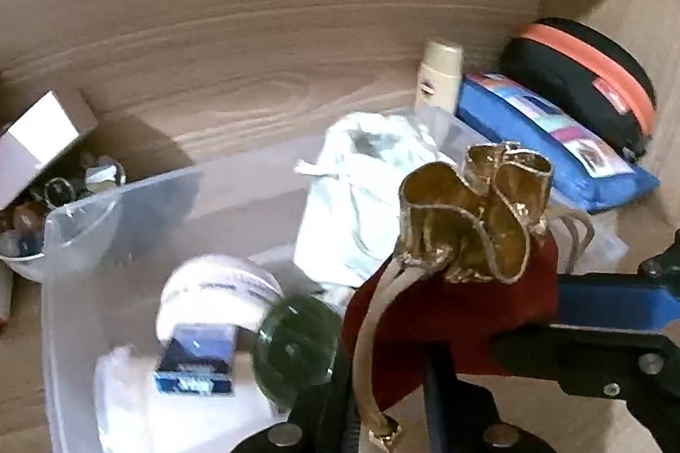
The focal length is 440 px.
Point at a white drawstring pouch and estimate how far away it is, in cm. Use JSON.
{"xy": [368, 185], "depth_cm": 19.9}
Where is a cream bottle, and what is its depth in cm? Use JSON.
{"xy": [440, 77], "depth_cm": 35.3}
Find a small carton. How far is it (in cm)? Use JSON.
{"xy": [29, 142], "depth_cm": 18.0}
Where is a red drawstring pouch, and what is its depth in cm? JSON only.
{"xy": [454, 314], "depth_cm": 10.8}
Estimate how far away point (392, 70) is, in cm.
37.5
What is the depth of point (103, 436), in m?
0.115
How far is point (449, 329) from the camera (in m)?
0.111
